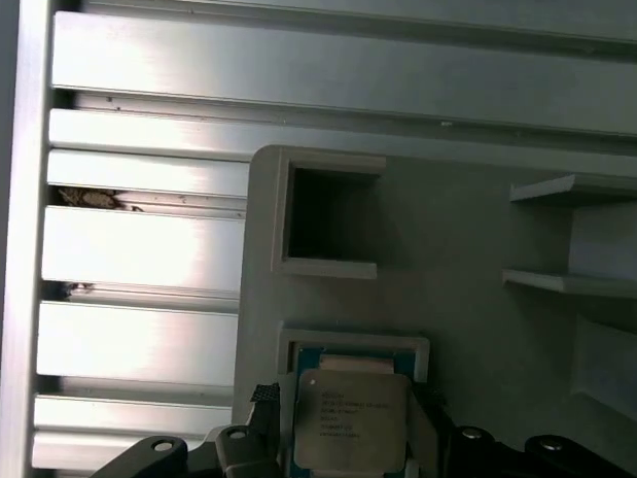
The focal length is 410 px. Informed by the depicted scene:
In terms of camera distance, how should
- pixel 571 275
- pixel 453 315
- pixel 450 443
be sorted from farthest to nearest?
pixel 453 315 → pixel 571 275 → pixel 450 443

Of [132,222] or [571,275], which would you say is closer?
[571,275]

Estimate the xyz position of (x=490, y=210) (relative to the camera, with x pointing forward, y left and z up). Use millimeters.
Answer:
(166, -70, 12)

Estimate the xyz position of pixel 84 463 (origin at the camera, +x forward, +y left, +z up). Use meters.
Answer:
(0.171, 0.099, -0.095)

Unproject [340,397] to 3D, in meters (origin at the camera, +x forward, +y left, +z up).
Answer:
(0.151, -0.008, -0.059)

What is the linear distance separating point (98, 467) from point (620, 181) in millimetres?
228

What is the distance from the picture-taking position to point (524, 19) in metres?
0.171

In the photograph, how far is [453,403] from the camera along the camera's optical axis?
0.547ft

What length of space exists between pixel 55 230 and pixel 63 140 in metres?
0.037

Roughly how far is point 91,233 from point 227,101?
0.259 feet

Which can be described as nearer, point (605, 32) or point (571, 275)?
point (571, 275)

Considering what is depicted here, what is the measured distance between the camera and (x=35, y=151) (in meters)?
0.167

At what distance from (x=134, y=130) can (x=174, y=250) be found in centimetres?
5.3

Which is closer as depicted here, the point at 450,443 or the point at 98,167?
the point at 450,443

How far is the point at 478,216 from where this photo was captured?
0.543 feet

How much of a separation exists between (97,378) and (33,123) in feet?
0.358

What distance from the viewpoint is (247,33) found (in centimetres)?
16.8

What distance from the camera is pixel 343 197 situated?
163mm

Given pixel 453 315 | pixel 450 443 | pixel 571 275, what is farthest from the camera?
pixel 453 315

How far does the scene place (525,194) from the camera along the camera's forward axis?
0.511 feet

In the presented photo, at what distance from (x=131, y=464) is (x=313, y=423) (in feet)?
0.249

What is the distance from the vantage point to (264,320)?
6.43 inches

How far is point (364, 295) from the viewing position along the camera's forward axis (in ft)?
0.540
